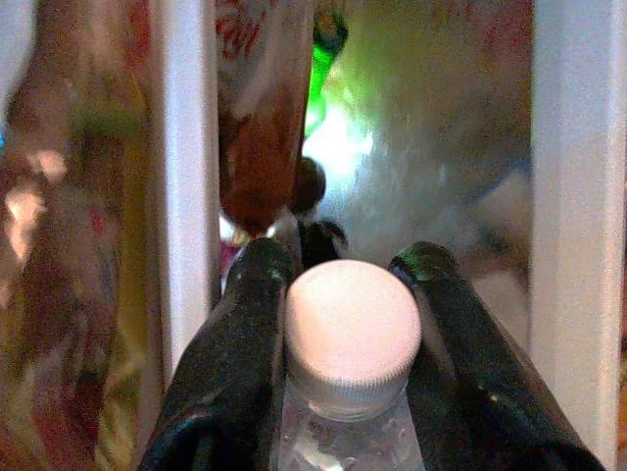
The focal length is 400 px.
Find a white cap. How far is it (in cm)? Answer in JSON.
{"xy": [351, 316], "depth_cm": 7.5}
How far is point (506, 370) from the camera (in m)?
0.06
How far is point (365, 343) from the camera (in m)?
0.07
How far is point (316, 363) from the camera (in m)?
0.07
